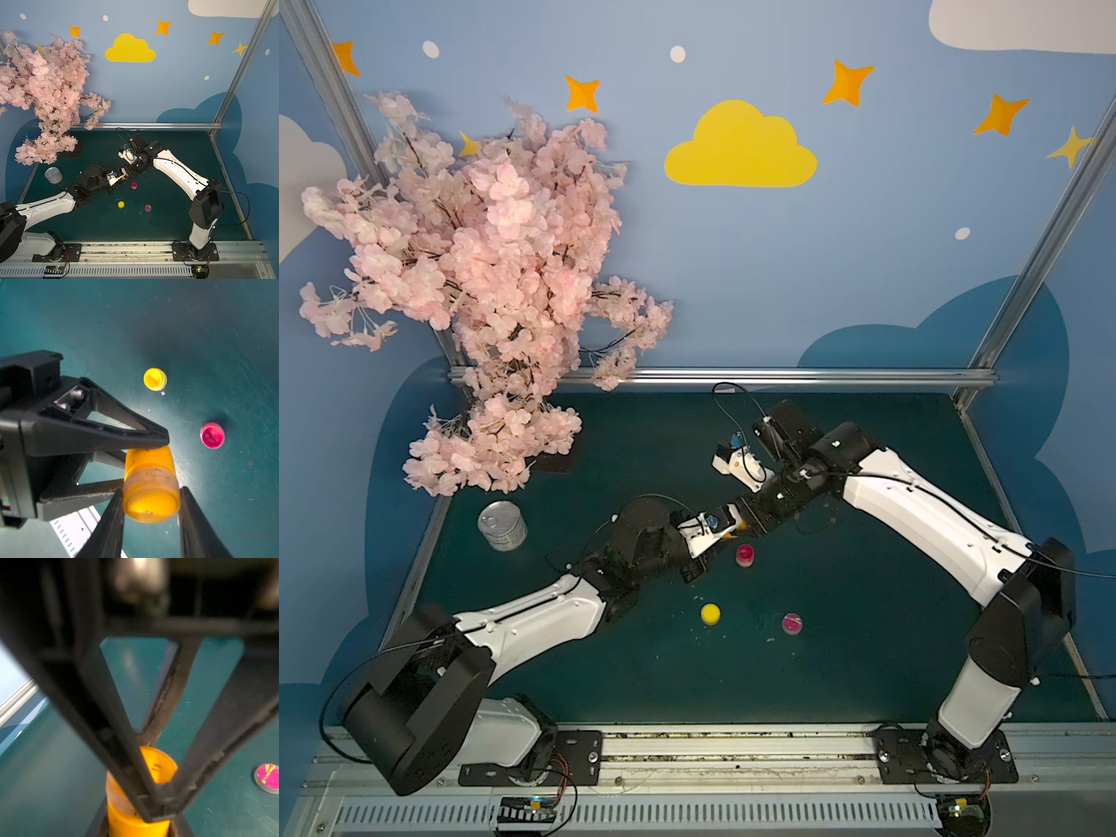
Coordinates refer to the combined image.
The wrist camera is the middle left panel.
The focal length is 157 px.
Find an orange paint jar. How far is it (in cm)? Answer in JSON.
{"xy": [152, 508], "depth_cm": 8.8}
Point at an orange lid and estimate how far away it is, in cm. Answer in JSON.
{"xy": [147, 458], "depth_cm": 10.5}
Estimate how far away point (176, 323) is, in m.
0.262
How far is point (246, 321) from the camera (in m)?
0.229
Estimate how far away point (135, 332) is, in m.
0.286
